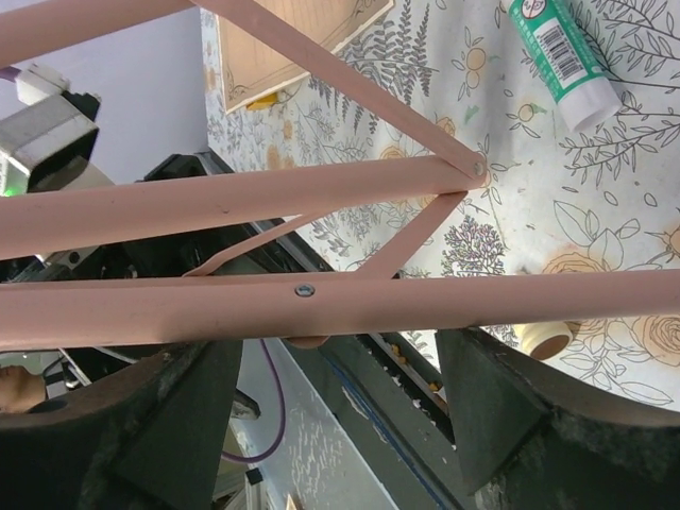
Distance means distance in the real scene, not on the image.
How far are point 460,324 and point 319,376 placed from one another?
0.395 m

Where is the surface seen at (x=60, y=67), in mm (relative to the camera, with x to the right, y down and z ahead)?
(-398, -266, 651)

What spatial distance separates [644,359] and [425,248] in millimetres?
141

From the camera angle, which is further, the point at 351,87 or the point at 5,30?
the point at 351,87

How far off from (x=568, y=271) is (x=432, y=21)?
15.6cm

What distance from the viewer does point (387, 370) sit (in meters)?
0.374

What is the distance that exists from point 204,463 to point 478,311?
0.076m

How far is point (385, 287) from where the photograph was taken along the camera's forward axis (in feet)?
0.370

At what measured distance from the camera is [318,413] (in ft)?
1.695

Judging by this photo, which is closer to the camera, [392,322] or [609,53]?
[392,322]

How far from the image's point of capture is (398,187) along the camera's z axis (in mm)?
192

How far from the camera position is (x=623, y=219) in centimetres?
18.8

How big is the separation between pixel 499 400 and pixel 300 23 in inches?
14.98

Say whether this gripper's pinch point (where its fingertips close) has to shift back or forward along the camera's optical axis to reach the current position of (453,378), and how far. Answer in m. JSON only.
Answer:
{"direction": "back", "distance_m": 0.025}

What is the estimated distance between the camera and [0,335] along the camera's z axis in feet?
0.330

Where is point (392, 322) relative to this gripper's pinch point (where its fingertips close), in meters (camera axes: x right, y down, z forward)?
(0.013, -0.004, -0.038)

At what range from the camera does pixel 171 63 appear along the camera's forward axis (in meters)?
0.721

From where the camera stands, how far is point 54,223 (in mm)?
134

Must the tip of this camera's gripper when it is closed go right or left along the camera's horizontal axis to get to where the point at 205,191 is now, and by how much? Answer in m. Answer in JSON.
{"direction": "left", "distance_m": 0.045}

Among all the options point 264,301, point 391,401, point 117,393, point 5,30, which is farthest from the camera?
point 391,401

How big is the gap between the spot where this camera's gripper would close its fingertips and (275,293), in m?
0.045

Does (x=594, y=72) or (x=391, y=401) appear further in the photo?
(x=391, y=401)

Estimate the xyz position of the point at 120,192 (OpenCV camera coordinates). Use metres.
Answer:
(-0.069, -0.019, 0.144)

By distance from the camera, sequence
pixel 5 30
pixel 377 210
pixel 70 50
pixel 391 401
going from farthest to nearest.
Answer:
pixel 70 50, pixel 391 401, pixel 377 210, pixel 5 30

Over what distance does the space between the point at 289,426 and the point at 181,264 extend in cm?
41.0

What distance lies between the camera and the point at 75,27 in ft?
0.513

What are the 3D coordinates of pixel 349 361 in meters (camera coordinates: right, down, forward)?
(0.008, 0.101, 0.433)
